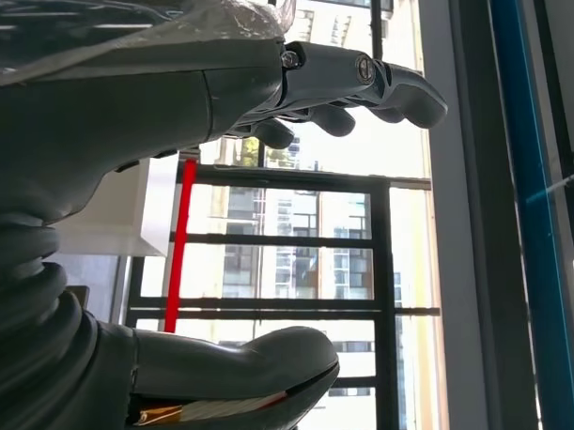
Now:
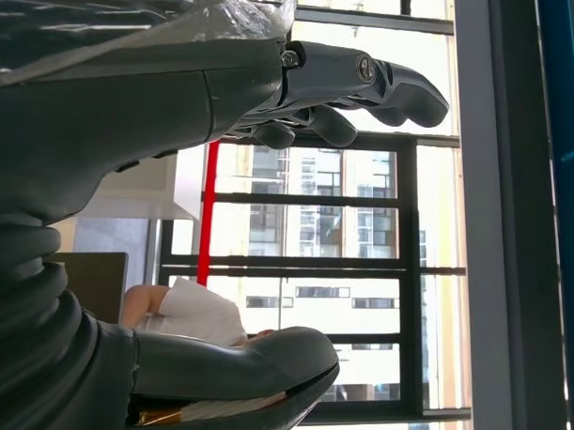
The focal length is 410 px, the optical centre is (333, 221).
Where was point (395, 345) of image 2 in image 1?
[372, 389]
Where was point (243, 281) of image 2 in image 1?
[216, 324]
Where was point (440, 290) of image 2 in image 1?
[415, 331]
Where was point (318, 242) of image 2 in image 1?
[294, 284]
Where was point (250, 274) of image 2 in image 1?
[223, 317]
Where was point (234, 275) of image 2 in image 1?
[206, 318]
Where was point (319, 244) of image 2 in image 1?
[295, 286]
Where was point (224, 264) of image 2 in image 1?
[195, 306]
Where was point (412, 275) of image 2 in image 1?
[388, 317]
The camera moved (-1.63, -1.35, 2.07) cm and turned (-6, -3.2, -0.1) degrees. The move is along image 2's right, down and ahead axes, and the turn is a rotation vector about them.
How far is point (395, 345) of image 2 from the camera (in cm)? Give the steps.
In image 1: (372, 389)
Lens distortion: small
With the camera's turn undone = (372, 389) rotated by (6, 3.2, 0.1) degrees = (393, 342)
Parallax in y = 342 - 345 = -3 px, too small to triangulate
Depth by eye ~ 317.6 cm
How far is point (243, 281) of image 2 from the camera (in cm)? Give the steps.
In image 1: (216, 324)
Lens distortion: small
With the camera's turn undone = (216, 324) rotated by (6, 3.2, 0.1) degrees = (242, 278)
Parallax in y = 278 - 281 = -3 px, too small to triangulate
Depth by eye ~ 326.3 cm
